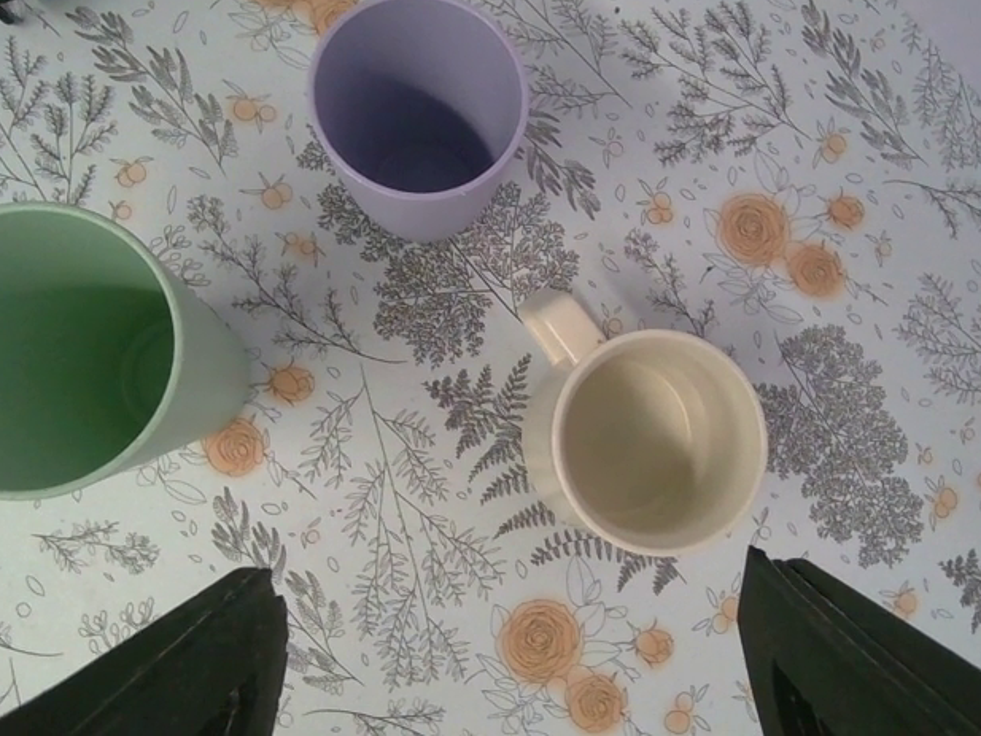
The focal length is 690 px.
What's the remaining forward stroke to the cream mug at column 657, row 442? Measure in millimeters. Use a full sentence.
In the gripper's forward direction, the gap from the tips to the cream mug at column 657, row 442 measures 224 mm.
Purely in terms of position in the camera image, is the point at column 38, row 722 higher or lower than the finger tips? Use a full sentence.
The point at column 38, row 722 is lower in the camera image.
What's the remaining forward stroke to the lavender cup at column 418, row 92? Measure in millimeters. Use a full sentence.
In the gripper's forward direction, the gap from the tips to the lavender cup at column 418, row 92 measures 251 mm.
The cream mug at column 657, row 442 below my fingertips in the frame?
No.
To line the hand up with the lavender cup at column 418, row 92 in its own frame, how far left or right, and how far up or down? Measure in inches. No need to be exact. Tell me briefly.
Move 2 in left and 2 in up.
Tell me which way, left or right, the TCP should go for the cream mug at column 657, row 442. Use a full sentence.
From the hand's current position, the cream mug at column 657, row 442 is to the right.
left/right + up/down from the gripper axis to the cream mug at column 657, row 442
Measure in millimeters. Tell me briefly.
Move the gripper 64 mm right and 114 mm down.
